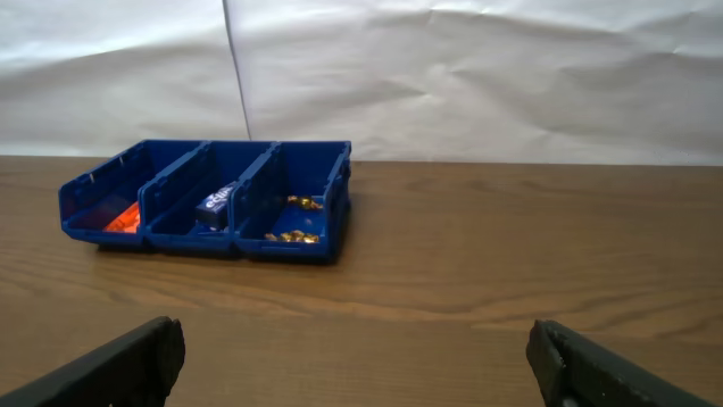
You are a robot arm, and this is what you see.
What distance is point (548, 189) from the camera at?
From the lens, point (548, 189) is about 19.9 in away.
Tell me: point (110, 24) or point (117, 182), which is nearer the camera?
Between point (110, 24) and point (117, 182), the lens is nearest to point (117, 182).
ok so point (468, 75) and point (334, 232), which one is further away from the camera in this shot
Between point (468, 75) and point (334, 232), the one lying at greater depth is point (468, 75).
